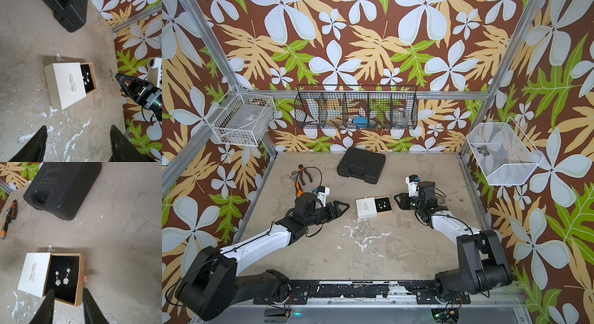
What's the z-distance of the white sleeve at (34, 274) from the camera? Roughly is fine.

around 21 cm

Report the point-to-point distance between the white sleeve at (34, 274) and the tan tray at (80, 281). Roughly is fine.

around 12 cm

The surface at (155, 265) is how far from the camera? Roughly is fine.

around 16 cm

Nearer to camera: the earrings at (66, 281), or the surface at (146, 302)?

the surface at (146, 302)

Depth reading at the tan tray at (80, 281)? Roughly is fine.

around 17 cm

